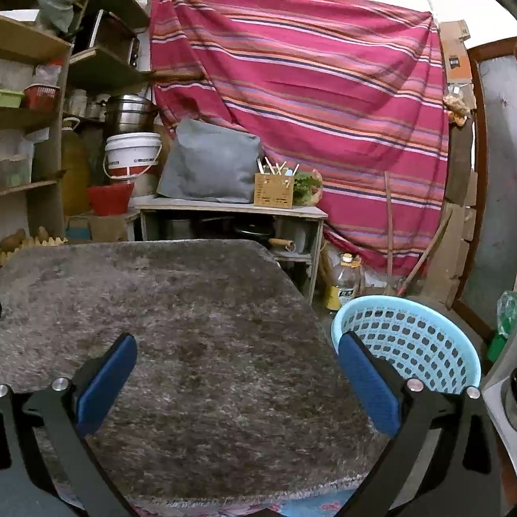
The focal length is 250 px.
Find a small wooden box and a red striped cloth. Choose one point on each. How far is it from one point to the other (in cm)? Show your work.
Small wooden box: at (273, 191), depth ≈ 90.2 cm
Red striped cloth: at (339, 86), depth ≈ 96.1 cm
Difference in the image plane ≈ 76.3 cm
Depth difference = 96.1 - 90.2 = 5.9 cm
Total distance = √(difference in the image plane² + depth difference²) = √(76.3² + 5.9²) = 76.5 cm
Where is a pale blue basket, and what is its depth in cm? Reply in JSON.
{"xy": [421, 343], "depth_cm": 32.6}
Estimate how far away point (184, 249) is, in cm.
57.5
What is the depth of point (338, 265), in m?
1.18
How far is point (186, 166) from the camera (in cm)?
98.4
